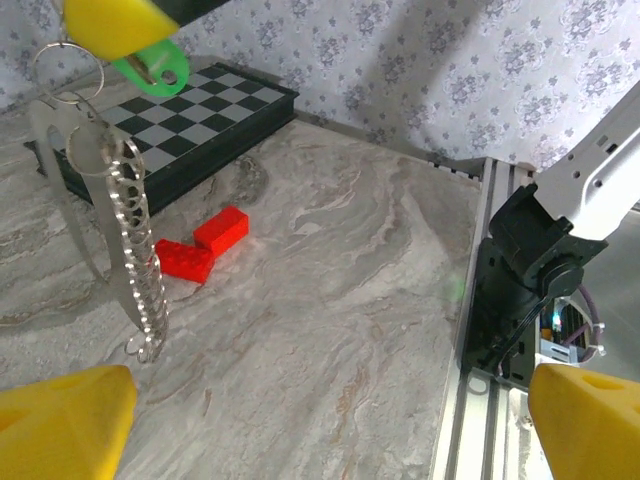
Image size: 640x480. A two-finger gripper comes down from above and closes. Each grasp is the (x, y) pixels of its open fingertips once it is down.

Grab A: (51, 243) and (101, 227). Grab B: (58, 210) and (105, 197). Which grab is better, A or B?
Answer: A

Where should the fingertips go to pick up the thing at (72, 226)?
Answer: [[65, 247], [95, 237]]

